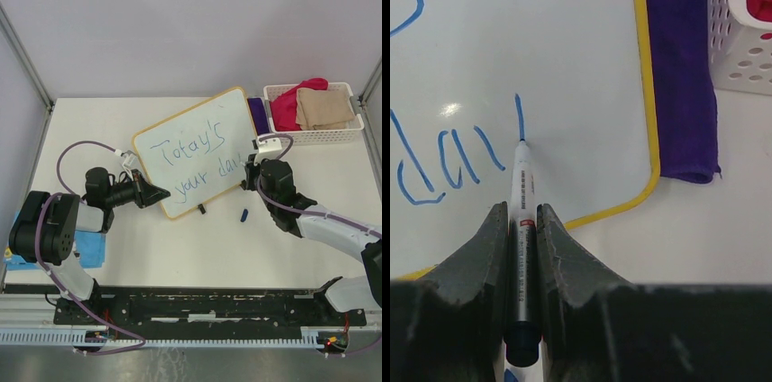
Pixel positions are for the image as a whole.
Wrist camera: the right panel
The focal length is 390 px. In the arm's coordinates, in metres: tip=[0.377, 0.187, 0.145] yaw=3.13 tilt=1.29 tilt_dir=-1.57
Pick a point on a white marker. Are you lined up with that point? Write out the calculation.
White marker: pixel (521, 221)
Where the gripper would land if lowered straight down: (523, 211)
Offset right in the image ≈ 0.001 m
Offset up in the image ≈ -0.009 m
Image right, in the arm's axes = (cos(yaw), sin(yaw)) = (cos(3.13), sin(3.13)) = (-1.000, 0.012)
Image up, in the arm's axes = (-sin(yaw), cos(yaw)) = (-0.012, -1.000)
Move = offset right × image right + offset up × image up = 0.001 × (-1.000, 0.012) + (-0.009) × (-0.012, -1.000) = (-0.001, 0.009) m
New position = tip + move = (0.377, 0.187) + (-0.001, 0.009) = (0.376, 0.196) m
Distance to move = √((-0.001)² + 0.009²) = 0.009 m
Lined up (within 0.02 m)? 0.009 < 0.02, so yes
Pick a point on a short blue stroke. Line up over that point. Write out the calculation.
Short blue stroke: pixel (519, 115)
Where the gripper would land if lowered straight down: (523, 211)
Offset right in the image ≈ -0.005 m
Offset up in the image ≈ 0.066 m
Image right, in the arm's axes = (cos(yaw), sin(yaw)) = (cos(3.13), sin(3.13)) = (-1.000, 0.012)
Image up, in the arm's axes = (-sin(yaw), cos(yaw)) = (-0.012, -1.000)
Move = offset right × image right + offset up × image up = -0.005 × (-1.000, 0.012) + 0.066 × (-0.012, -1.000) = (0.004, -0.066) m
New position = tip + move = (0.377, 0.187) + (0.004, -0.066) = (0.381, 0.121) m
Distance to move = √(0.004² + (-0.066)²) = 0.066 m
Lined up before moving (within 0.02 m)? 0.066 ≥ 0.02, so no
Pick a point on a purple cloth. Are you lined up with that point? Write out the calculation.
Purple cloth: pixel (680, 67)
Where the gripper would land if lowered straight down: (523, 211)
Offset right in the image ≈ 0.118 m
Offset up in the image ≈ 0.150 m
Image right, in the arm's axes = (cos(yaw), sin(yaw)) = (cos(3.13), sin(3.13)) = (-1.000, 0.012)
Image up, in the arm's axes = (-sin(yaw), cos(yaw)) = (-0.012, -1.000)
Move = offset right × image right + offset up × image up = 0.118 × (-1.000, 0.012) + 0.150 × (-0.012, -1.000) = (-0.120, -0.149) m
New position = tip + move = (0.377, 0.187) + (-0.120, -0.149) = (0.257, 0.038) m
Distance to move = √((-0.120)² + (-0.149)²) = 0.191 m
Lined up (within 0.02 m)? 0.191 ≥ 0.02, so no
